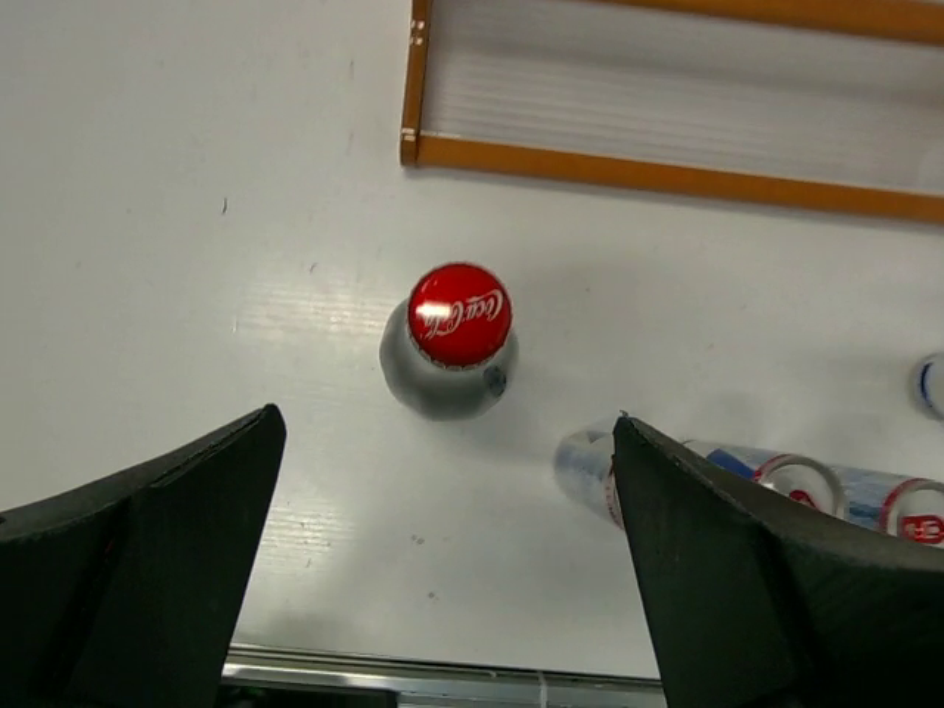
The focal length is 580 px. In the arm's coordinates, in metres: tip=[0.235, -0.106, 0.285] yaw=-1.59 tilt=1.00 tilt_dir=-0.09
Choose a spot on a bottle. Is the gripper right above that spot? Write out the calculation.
Bottle: pixel (450, 342)
Going straight down, the gripper lands at: (422, 423)
Error right in the image ~ 0.001 m
Error up in the image ~ 0.021 m
Image right, in the arm's axes = (cos(yaw), sin(yaw)) = (cos(-1.59), sin(-1.59)) = (-0.019, -1.000)
Image up, in the arm's axes = (-sin(yaw), cos(yaw)) = (1.000, -0.019)
Move = error right * image right + error up * image up = 0.001 * (-0.019, -1.000) + 0.021 * (1.000, -0.019) = (0.021, -0.001) m
New position = tip + move = (0.235, -0.106) + (0.021, -0.001) = (0.256, -0.107) m
Length of the move = sqrt(0.021**2 + (-0.001)**2) = 0.021 m
Lined up (within 0.02 m)? 0.021 >= 0.02, so no
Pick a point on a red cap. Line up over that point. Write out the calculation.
Red cap: pixel (460, 306)
Going straight down, the gripper lands at: (422, 423)
Error right in the image ~ 0.002 m
Error up in the image ~ 0.030 m
Image right, in the arm's axes = (cos(yaw), sin(yaw)) = (cos(-1.59), sin(-1.59)) = (-0.019, -1.000)
Image up, in the arm's axes = (-sin(yaw), cos(yaw)) = (1.000, -0.019)
Move = error right * image right + error up * image up = 0.002 * (-0.019, -1.000) + 0.030 * (1.000, -0.019) = (0.030, -0.003) m
New position = tip + move = (0.235, -0.106) + (0.030, -0.003) = (0.265, -0.109) m
Length of the move = sqrt(0.030**2 + (-0.003)**2) = 0.030 m
Lined up before moving (within 0.02 m)? 0.030 >= 0.02, so no
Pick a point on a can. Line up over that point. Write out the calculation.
Can: pixel (801, 478)
Going straight down, the gripper lands at: (422, 423)
Error right in the image ~ 0.196 m
Error up in the image ~ -0.025 m
Image right, in the arm's axes = (cos(yaw), sin(yaw)) = (cos(-1.59), sin(-1.59)) = (-0.019, -1.000)
Image up, in the arm's axes = (-sin(yaw), cos(yaw)) = (1.000, -0.019)
Move = error right * image right + error up * image up = 0.196 * (-0.019, -1.000) + (-0.025) * (1.000, -0.019) = (-0.029, -0.196) m
New position = tip + move = (0.235, -0.106) + (-0.029, -0.196) = (0.206, -0.302) m
Length of the move = sqrt((-0.029)**2 + (-0.196)**2) = 0.198 m
Lined up before moving (within 0.02 m)? 0.198 >= 0.02, so no
